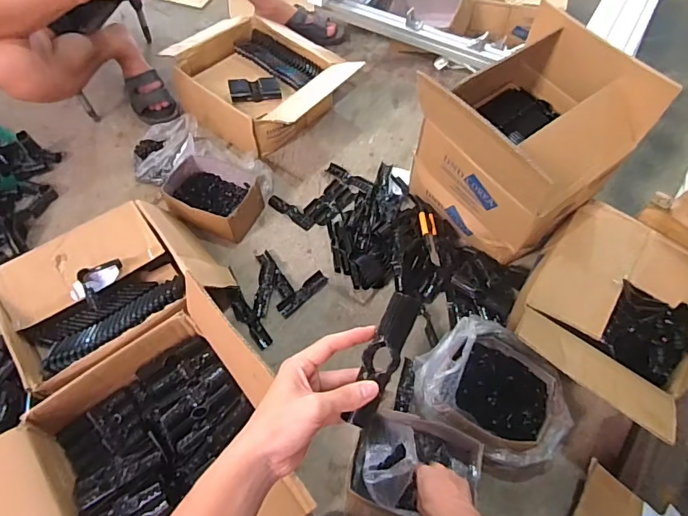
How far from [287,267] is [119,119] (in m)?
0.670

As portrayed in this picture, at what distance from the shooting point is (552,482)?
833 millimetres

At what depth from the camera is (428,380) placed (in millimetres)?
831

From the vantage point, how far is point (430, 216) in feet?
3.571

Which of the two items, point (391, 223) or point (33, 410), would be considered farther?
point (391, 223)

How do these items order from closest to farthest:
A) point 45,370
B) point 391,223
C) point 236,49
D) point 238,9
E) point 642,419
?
point 642,419, point 45,370, point 391,223, point 236,49, point 238,9

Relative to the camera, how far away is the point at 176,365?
856mm

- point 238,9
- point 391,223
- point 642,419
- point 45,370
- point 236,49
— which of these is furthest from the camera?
point 238,9

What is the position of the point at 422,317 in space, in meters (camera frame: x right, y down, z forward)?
(0.164, 0.125, 0.980)

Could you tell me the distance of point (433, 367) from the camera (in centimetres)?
85.1

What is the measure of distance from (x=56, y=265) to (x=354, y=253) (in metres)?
0.599

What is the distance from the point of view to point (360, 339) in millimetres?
452

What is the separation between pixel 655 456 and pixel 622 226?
0.439 metres

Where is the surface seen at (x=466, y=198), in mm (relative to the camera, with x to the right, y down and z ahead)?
(253, -121, 974)

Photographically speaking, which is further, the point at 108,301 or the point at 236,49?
the point at 236,49

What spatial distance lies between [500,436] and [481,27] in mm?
1122

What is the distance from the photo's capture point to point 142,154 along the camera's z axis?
47.57 inches

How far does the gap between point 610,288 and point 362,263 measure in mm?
479

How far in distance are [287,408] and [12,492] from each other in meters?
0.554

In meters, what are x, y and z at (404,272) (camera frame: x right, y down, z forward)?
(0.130, 0.032, 1.008)

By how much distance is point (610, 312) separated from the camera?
33.83 inches

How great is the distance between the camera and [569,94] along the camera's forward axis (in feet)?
3.099

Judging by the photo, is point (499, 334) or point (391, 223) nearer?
point (499, 334)
